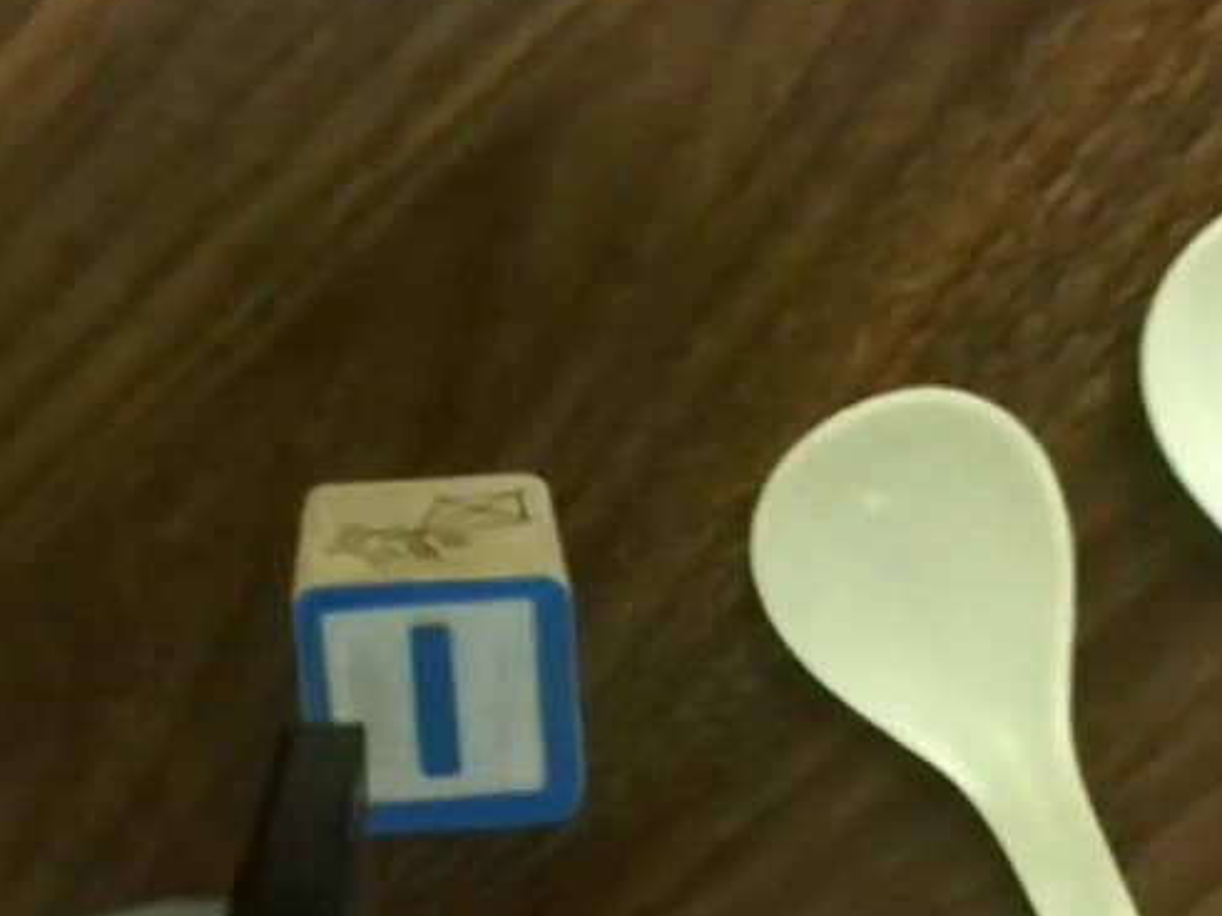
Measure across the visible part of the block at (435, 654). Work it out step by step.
Real size ≈ 2.8 cm
Edge pixels: (298, 664), (573, 645)
Apparent size = √((573 − 298)² + (664 − 645)²) = 276 px
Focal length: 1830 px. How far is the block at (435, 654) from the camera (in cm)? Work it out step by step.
Distance = focal length × real size / apparent size = 1830 × 2.8 / 276 = 18.6 cm
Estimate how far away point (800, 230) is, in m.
0.210
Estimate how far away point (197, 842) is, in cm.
23.2
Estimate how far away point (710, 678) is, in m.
0.229
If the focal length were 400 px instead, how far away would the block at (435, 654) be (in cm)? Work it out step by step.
Distance = focal length × real size / apparent size = 400 × 2.8 / 276 = 4.1 cm
